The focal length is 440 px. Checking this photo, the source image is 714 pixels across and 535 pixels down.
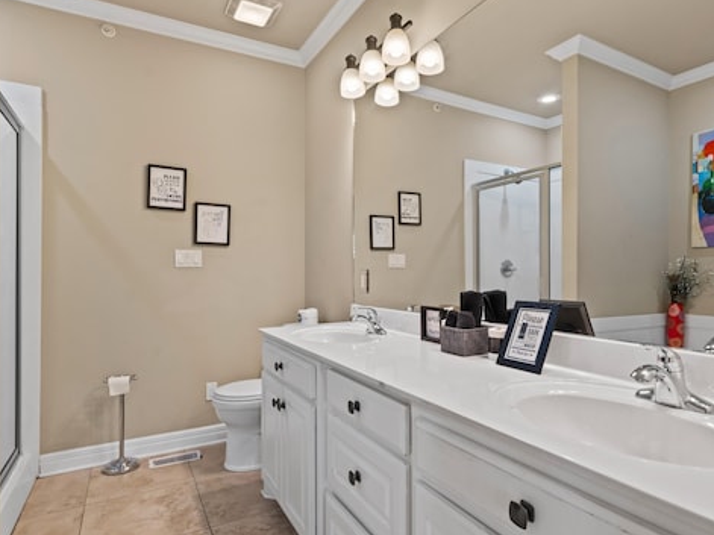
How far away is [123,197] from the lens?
8.80ft

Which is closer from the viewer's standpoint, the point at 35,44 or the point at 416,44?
the point at 416,44

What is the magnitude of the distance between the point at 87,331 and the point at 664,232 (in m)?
2.79

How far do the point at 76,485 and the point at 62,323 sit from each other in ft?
2.83

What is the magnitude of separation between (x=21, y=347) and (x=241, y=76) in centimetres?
205

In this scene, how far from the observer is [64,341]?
253 centimetres

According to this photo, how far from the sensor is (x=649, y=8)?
115cm

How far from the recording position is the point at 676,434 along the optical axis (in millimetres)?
866

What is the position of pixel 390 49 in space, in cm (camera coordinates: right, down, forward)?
(16, -103, 212)

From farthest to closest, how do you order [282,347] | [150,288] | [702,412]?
[150,288]
[282,347]
[702,412]

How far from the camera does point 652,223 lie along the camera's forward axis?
1144 mm

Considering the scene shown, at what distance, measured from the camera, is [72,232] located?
2566 millimetres

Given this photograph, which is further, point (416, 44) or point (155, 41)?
point (155, 41)

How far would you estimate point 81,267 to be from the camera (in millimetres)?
2584

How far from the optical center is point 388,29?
229cm

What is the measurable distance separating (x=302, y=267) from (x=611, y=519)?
2.71m

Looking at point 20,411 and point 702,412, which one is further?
point 20,411

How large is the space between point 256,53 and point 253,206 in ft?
3.37

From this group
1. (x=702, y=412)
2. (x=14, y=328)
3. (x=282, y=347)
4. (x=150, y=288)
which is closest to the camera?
(x=702, y=412)

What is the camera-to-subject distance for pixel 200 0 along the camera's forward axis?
2610 millimetres

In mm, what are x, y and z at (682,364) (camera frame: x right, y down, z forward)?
(763, 227, 997)

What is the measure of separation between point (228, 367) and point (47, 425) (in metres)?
0.98

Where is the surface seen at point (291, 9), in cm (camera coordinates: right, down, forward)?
(-38, -152, 268)
